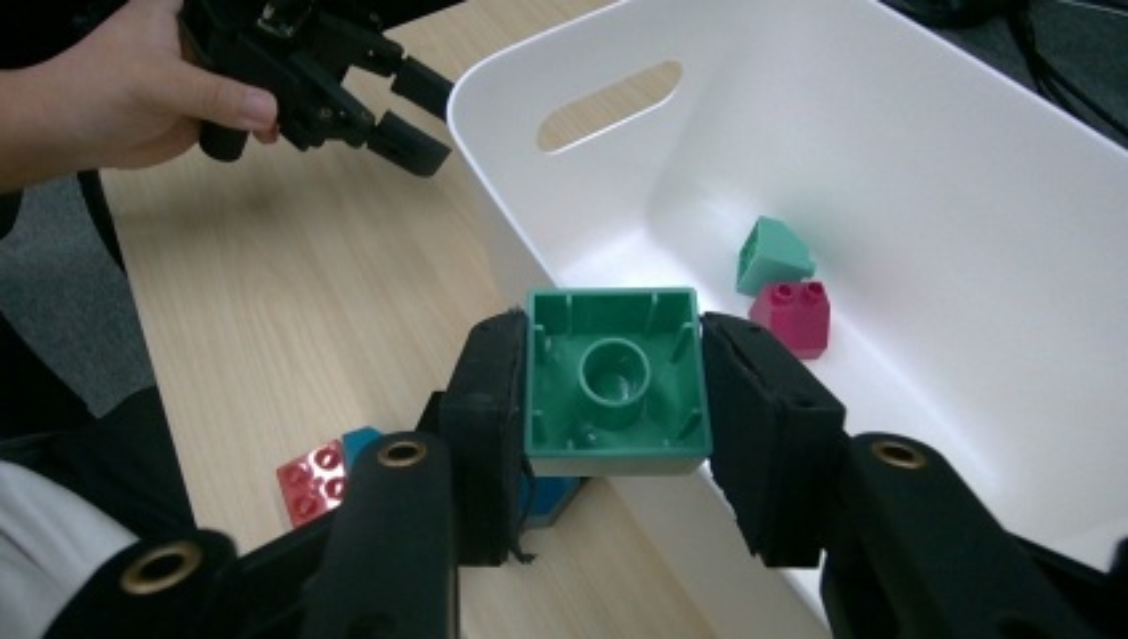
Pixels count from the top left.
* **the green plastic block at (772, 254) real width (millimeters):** 32
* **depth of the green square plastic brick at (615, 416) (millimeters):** 96
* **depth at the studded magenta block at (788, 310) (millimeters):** 290
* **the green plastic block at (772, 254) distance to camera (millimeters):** 305
